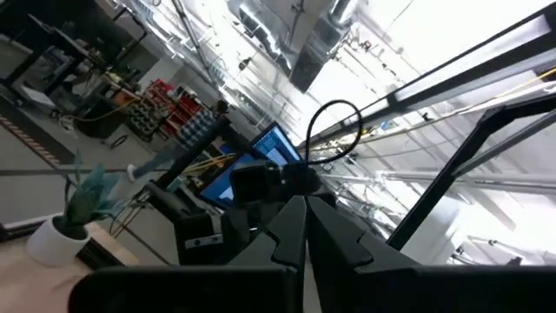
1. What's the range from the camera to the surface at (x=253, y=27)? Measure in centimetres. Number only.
359.8
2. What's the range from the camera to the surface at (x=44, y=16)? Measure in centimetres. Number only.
342.7
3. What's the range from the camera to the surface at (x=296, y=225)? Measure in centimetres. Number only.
7.8
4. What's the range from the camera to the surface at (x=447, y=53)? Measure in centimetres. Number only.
232.1
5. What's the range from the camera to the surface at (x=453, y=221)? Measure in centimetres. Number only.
271.5
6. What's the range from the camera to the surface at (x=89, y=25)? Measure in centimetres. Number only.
363.5
